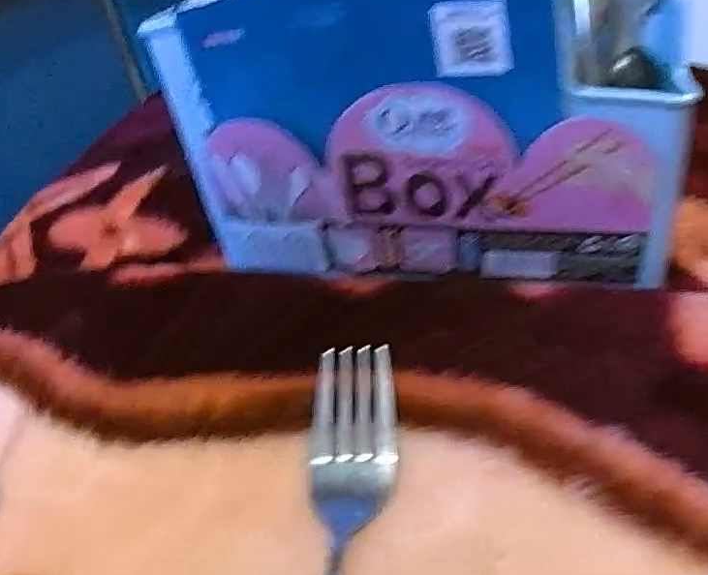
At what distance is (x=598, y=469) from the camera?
0.147 metres

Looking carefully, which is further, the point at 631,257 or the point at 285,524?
the point at 631,257

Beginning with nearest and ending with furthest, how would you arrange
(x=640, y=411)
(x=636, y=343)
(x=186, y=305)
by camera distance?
(x=640, y=411), (x=636, y=343), (x=186, y=305)

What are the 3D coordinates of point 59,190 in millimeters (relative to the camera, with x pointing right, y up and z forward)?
(-204, 81, 386)

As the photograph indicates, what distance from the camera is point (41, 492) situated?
17.4cm

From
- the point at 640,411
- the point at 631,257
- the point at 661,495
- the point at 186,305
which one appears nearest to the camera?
the point at 661,495

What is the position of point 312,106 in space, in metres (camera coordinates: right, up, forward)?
(-0.013, 0.061, 0.193)

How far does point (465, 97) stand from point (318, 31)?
0.049 meters

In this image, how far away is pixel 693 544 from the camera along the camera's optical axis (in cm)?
12.4

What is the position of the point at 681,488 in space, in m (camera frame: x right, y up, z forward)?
(0.091, -0.049, 0.138)

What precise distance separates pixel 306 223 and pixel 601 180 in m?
0.108

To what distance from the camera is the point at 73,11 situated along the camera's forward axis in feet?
1.795

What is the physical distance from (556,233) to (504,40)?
0.239ft

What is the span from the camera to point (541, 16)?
157 millimetres

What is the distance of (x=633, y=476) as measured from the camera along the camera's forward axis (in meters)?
0.143

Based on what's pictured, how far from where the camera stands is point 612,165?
183 mm

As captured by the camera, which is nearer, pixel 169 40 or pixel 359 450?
pixel 359 450

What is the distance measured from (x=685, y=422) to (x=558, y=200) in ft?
0.274

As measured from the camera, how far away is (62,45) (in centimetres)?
55.5

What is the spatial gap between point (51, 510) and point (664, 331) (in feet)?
0.707

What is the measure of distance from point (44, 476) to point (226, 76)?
15.3cm

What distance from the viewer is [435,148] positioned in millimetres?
191

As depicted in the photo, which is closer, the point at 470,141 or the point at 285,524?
the point at 285,524
